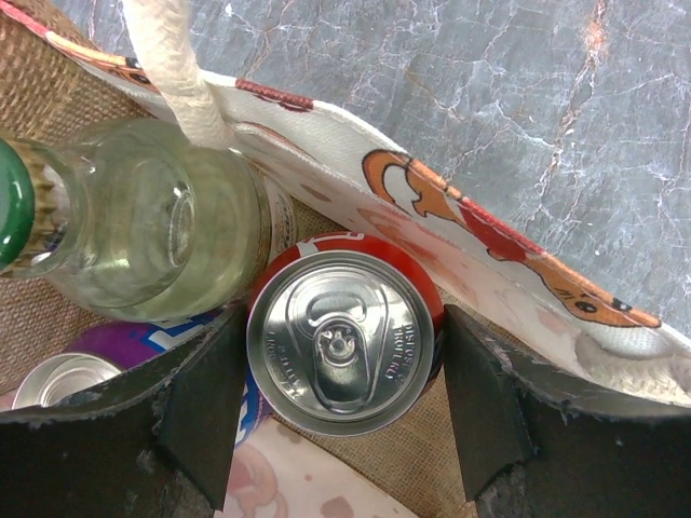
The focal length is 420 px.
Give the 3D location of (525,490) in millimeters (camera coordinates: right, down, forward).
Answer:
(31, 42, 75)

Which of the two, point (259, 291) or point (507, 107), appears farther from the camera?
point (507, 107)

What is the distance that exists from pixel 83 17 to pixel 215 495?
26.8cm

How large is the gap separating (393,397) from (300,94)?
0.177 metres

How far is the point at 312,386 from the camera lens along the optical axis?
121 millimetres

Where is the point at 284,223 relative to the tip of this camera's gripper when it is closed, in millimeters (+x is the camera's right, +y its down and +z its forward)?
(-26, -33, 26)

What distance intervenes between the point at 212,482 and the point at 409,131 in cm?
19.0

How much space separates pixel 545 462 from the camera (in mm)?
66

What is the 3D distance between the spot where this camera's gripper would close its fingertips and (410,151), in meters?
0.117

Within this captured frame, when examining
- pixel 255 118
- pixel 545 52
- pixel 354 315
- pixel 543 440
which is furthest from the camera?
pixel 545 52

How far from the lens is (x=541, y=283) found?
3.60 inches

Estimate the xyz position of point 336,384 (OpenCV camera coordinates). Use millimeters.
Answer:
(-4, 36, 120)

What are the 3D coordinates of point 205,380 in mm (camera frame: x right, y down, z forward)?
(-34, 28, 97)

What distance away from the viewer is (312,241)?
125 mm

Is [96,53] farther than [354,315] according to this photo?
No

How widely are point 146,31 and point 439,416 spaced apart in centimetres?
22.1

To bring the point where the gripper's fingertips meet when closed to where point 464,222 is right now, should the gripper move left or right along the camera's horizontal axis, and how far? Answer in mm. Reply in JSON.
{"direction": "right", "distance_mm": 26}

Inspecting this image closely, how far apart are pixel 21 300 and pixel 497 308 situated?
0.169 metres

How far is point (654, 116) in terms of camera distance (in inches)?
8.71

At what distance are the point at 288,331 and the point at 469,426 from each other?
0.055 m

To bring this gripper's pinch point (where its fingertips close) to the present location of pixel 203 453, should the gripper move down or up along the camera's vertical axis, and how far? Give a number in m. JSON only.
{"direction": "down", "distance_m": 0.026}

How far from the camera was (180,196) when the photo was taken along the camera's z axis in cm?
11.4

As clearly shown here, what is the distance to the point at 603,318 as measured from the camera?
85 mm

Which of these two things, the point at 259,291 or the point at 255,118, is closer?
the point at 255,118

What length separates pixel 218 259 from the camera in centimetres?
12.5

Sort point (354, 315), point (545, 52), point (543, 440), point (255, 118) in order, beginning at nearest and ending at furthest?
point (543, 440)
point (255, 118)
point (354, 315)
point (545, 52)

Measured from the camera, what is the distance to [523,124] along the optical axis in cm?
22.6
